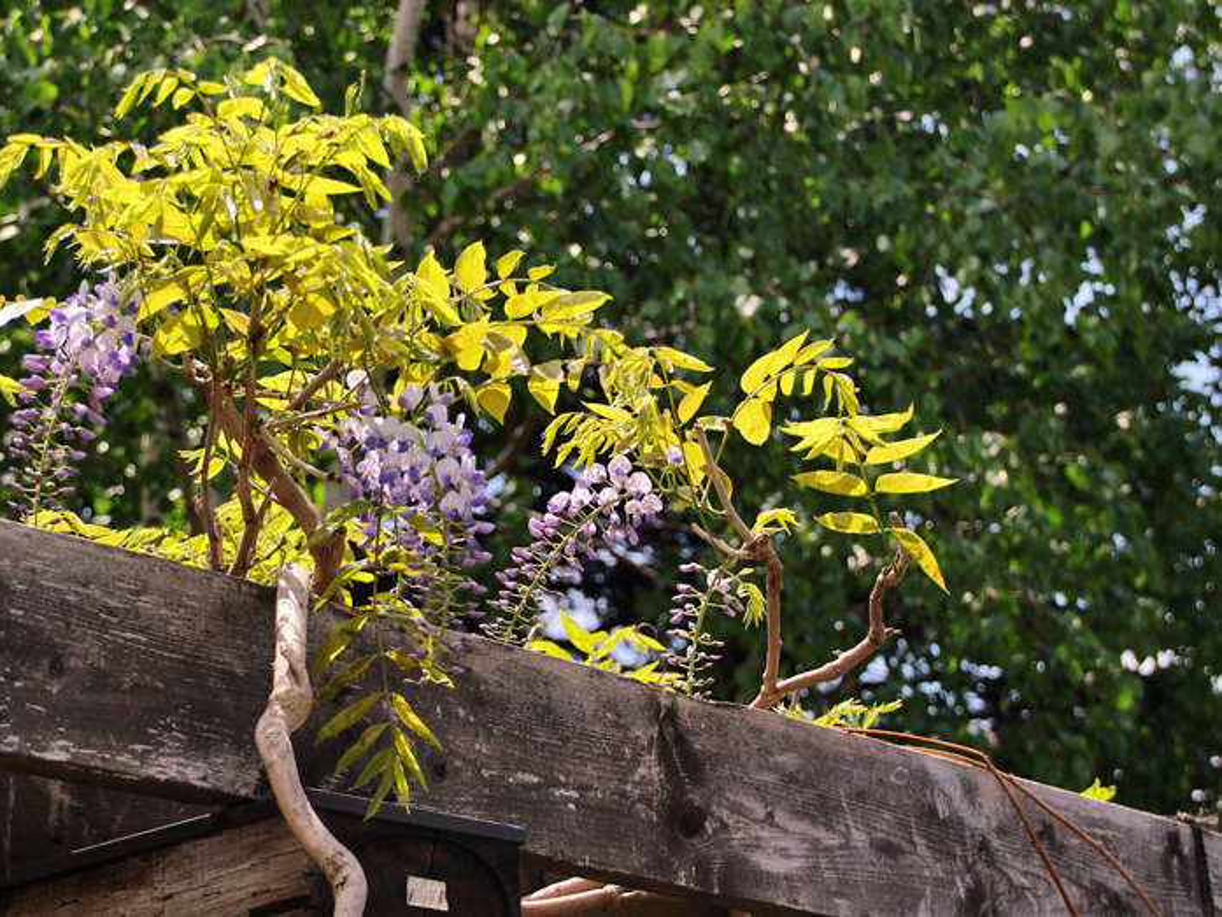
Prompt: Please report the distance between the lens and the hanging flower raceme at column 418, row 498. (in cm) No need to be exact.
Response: 157

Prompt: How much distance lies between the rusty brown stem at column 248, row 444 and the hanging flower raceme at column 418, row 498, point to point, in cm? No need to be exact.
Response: 15

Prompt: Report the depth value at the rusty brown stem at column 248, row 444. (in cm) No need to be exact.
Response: 160

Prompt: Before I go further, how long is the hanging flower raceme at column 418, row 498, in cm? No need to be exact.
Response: 19

